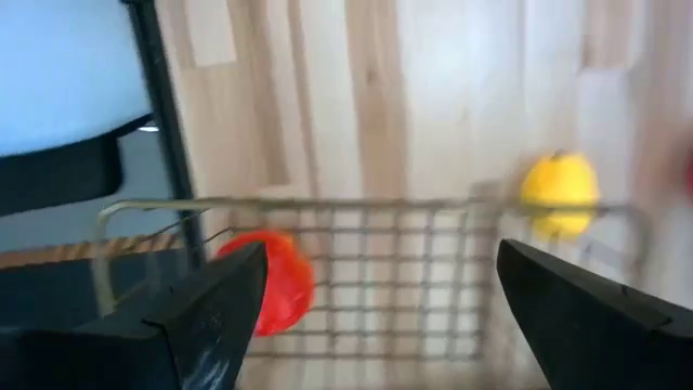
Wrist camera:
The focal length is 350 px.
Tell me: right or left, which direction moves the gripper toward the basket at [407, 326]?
Right
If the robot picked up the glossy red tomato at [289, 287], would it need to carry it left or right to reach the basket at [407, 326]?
Right
